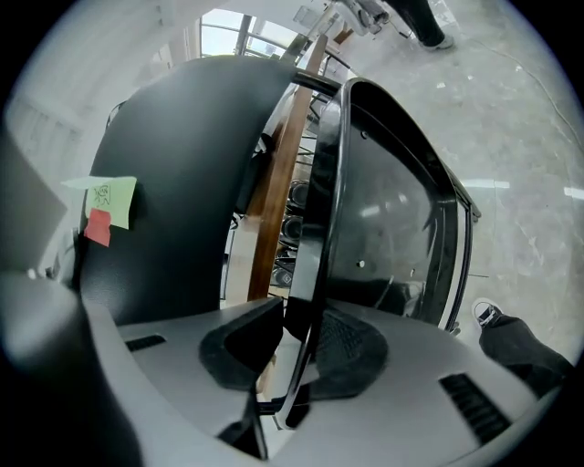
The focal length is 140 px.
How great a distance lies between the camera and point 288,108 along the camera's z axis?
17.9 centimetres

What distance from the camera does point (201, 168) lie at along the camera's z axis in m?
0.126

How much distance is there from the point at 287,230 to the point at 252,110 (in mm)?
1045

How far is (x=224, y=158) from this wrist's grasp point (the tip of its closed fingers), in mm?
146

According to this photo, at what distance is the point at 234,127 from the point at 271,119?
0.309ft

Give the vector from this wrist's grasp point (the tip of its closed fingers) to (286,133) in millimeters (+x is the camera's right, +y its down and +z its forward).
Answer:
(-2, -189, 65)

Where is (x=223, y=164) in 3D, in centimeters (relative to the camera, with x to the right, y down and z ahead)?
(-7.3, -6.8, 12.9)

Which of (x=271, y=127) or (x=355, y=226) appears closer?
(x=355, y=226)

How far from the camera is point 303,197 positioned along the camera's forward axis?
1182 mm

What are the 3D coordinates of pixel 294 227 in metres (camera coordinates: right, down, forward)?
(0.017, -0.018, 1.162)

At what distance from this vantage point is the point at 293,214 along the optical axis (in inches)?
48.14

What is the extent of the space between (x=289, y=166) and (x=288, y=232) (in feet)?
3.273

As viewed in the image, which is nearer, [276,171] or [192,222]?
[192,222]

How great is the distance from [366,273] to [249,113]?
0.229m

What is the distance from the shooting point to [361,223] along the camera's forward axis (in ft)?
0.450

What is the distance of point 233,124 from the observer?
125 mm

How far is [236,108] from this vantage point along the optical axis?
0.412ft

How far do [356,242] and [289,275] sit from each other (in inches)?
43.31

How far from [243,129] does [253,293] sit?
0.671 ft

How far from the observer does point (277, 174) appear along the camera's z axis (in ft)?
0.571

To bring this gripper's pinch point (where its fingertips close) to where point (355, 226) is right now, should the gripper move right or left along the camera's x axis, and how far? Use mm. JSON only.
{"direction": "right", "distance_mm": 72}

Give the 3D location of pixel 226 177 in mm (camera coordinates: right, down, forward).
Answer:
(-68, -55, 131)

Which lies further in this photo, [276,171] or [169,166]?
[276,171]

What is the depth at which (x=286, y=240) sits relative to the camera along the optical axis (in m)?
1.210
